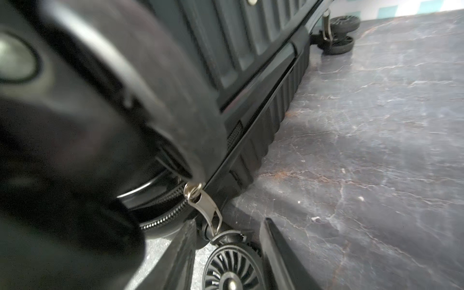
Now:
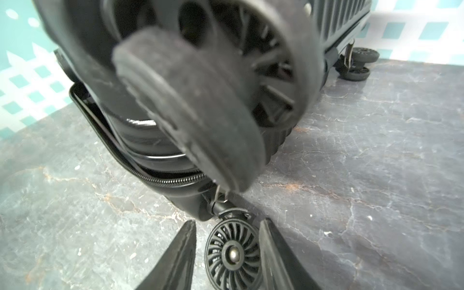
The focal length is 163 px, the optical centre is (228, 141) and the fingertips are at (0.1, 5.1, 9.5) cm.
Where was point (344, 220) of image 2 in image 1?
[333, 203]
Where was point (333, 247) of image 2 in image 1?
[321, 232]
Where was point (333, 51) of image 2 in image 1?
[301, 30]
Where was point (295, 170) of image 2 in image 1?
[284, 157]
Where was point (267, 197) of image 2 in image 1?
[256, 188]
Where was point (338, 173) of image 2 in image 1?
[329, 154]
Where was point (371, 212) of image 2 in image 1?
[363, 192]
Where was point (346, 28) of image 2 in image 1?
[314, 1]
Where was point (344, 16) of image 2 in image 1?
out of view
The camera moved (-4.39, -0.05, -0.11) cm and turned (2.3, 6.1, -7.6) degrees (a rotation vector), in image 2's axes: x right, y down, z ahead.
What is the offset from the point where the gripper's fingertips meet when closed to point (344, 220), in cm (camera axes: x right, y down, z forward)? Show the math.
Same point in image 1: (333, 203)
Lens distortion: small
Without the rotation = (333, 203) rotated by (-2.3, -6.1, 7.6) degrees = (303, 219)
Parallax in x = 303 - 344 = -41 px
Pixels from centre = 303 - 228 = 75 px
Depth = (focal length × move right - pixels from centre × move ahead) / parallax = (163 × (-4.39) - 75 × (-0.11)) / (-41) = (-715.57 - (-8.25)) / (-41) = -707.32 / (-41) = 17.3 cm
Right of the camera ≈ 12.3 cm
Down from the camera ≈ 7.9 cm
From the fingertips = (right, down, depth) - fingertips = (12.3, 7.9, 17.3) - (0.1, 5.1, 9.5) = (12.2, 2.8, 7.8) cm
Between the fingers? no
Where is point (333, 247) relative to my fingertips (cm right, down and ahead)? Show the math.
Same point in image 1: (321, 232)
Lens distortion: small
Without the rotation = (321, 232) rotated by (-2.3, -6.1, 7.6) degrees = (289, 246)
Parallax in x = 289 - 333 = -44 px
Pixels from centre = 289 - 228 = 61 px
Depth = (focal length × move right - pixels from centre × move ahead) / parallax = (163 × (-4.39) - 61 × (-0.11)) / (-44) = (-715.57 - (-6.71)) / (-44) = -708.86 / (-44) = 16.1 cm
Right of the camera ≈ 10.4 cm
Down from the camera ≈ 9.9 cm
From the fingertips = (right, down, depth) - fingertips = (10.4, 9.9, 16.1) - (0.1, 5.1, 9.5) = (10.3, 4.8, 6.6) cm
Between the fingers? no
